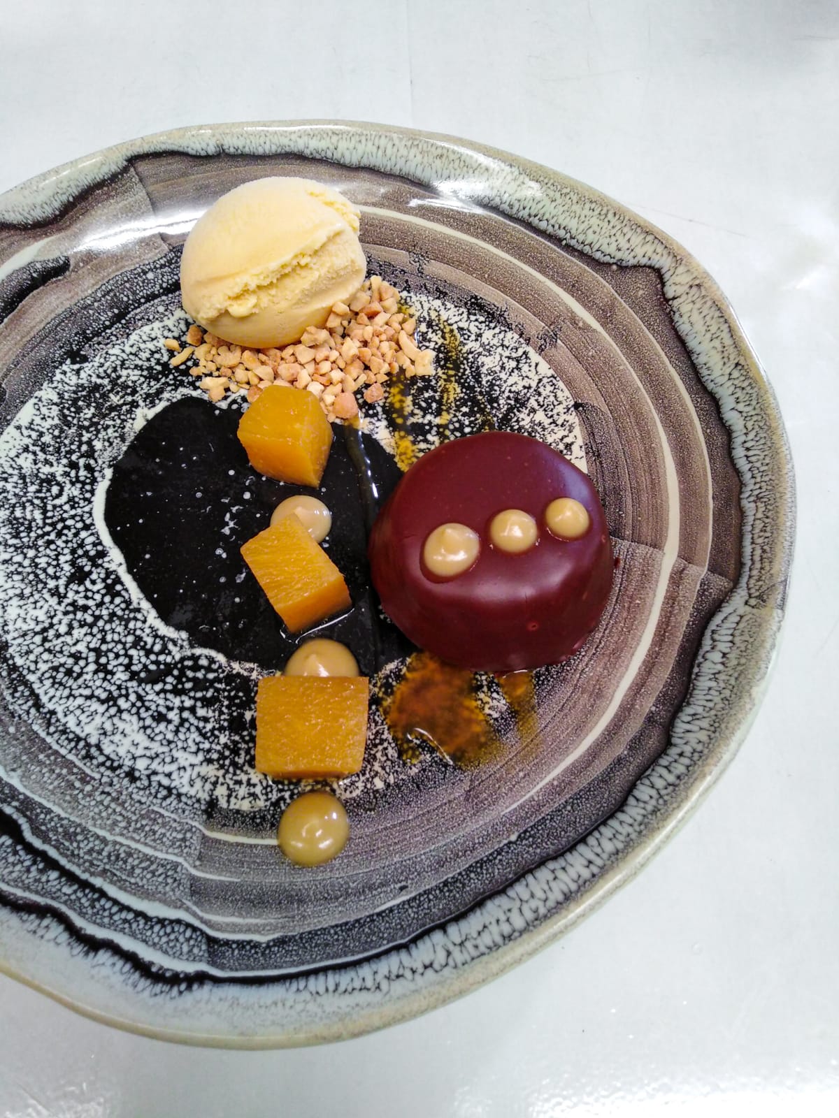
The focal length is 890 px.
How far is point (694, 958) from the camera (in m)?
0.231
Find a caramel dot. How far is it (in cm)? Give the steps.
Location: (313, 829)
Endpoints: (292, 861), (333, 796)
Span in the image = sqrt((333 - 292)**2 + (861 - 796)**2) = 77 px
Real span ~ 1.9 cm
Depth = focal length * real span / span in the image = 890 * 1.9 / 77 = 22.0 cm
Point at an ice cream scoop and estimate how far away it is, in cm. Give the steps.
Location: (272, 260)
Endpoints: (187, 310), (357, 212)
Span in the image = sqrt((357 - 187)**2 + (310 - 212)**2) = 196 px
Real span ~ 5.7 cm
Depth = focal length * real span / span in the image = 890 * 5.7 / 196 = 25.9 cm
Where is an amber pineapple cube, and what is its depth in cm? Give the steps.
Location: (296, 574)
Endpoints: (263, 531), (328, 616)
Span in the image = sqrt((328 - 263)**2 + (616 - 531)**2) = 107 px
Real span ~ 2.8 cm
Depth = focal length * real span / span in the image = 890 * 2.8 / 107 = 23.3 cm
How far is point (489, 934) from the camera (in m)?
0.197
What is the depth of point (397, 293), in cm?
28.0
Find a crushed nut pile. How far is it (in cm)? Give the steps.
Location: (318, 355)
Endpoints: (173, 366), (430, 350)
Span in the image = sqrt((430 - 173)**2 + (366 - 350)**2) = 257 px
Real span ~ 7.8 cm
Depth = focal length * real span / span in the image = 890 * 7.8 / 257 = 27.0 cm
